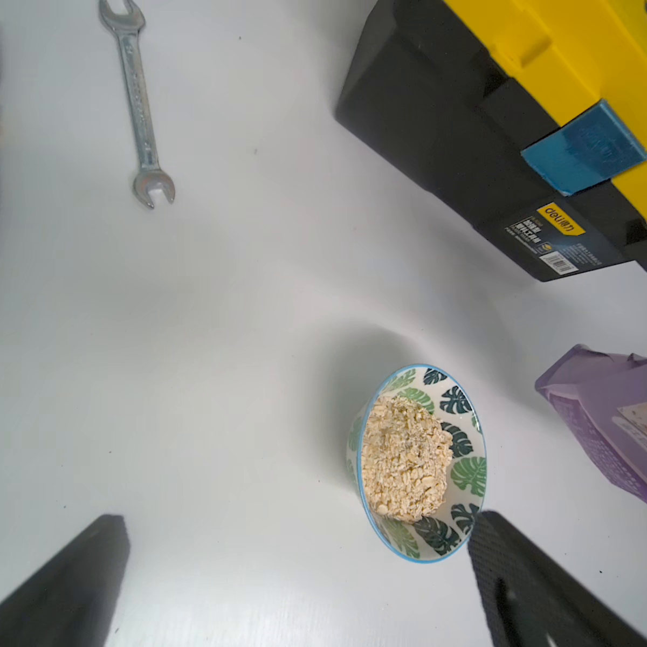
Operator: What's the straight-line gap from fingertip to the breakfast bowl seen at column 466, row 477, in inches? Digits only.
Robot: 8.9
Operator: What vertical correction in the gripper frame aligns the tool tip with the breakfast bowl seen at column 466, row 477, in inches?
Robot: down 5.3
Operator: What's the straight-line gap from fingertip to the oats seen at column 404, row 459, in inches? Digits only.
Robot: 7.4
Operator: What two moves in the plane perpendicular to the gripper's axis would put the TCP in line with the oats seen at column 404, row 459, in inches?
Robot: right 3.0, down 4.4
